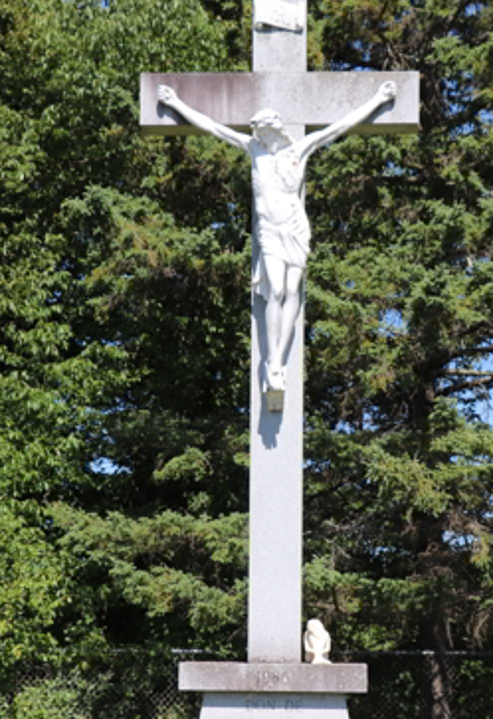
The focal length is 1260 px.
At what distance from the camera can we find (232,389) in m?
16.5

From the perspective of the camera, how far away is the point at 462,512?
44.0 feet

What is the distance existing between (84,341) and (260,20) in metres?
9.57

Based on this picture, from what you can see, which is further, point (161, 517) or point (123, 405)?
point (123, 405)

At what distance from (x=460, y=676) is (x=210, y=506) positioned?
3.56 meters

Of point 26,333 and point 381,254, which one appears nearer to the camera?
point 381,254

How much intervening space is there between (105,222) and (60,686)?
18.9ft

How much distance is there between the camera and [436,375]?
47.8ft

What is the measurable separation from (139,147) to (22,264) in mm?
2372

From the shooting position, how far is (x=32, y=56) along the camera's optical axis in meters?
18.2

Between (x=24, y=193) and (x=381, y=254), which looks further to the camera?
(x=24, y=193)

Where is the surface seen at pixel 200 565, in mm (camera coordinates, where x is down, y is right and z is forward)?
(2335, -517, 14193)

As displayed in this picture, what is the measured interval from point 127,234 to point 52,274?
9.15 feet

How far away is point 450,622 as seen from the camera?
1407 cm

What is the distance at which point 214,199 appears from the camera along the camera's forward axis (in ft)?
52.0

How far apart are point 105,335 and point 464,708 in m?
7.03

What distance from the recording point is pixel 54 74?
697 inches

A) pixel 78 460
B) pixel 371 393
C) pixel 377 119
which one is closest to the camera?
pixel 377 119

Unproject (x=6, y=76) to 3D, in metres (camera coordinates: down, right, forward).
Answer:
(-4.10, -3.48, 18.67)

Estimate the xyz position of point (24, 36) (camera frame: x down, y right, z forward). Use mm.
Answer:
(-4523, -3115, 18084)

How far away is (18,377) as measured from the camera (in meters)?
16.5

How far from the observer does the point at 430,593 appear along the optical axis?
12.8m

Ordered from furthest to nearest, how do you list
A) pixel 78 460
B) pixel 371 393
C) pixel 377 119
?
pixel 78 460 > pixel 371 393 > pixel 377 119
